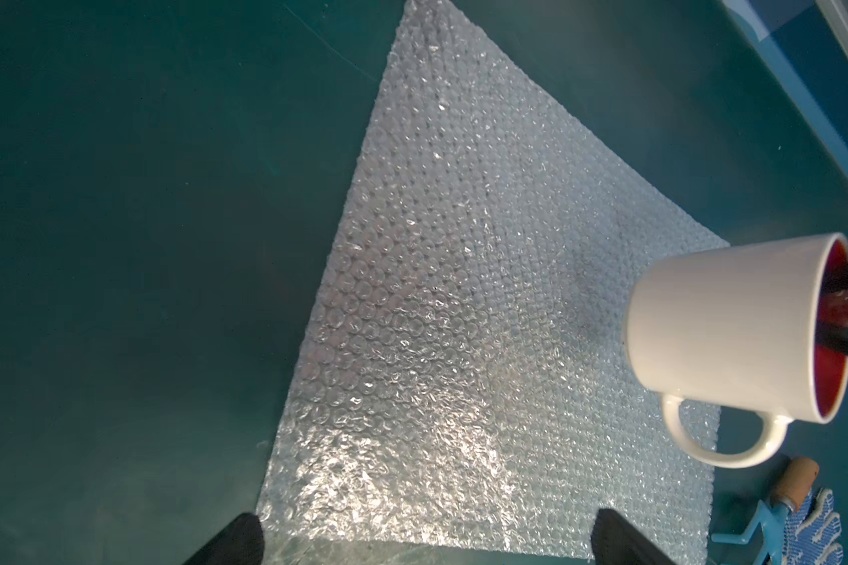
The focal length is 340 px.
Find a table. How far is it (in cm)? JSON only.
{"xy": [108, 261], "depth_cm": 14.0}
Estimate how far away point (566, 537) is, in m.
0.236
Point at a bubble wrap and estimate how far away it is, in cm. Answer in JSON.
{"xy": [473, 312], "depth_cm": 21.1}
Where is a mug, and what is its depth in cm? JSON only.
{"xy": [721, 334], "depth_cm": 15.5}
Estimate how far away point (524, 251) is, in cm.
23.0
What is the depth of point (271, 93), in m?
0.170
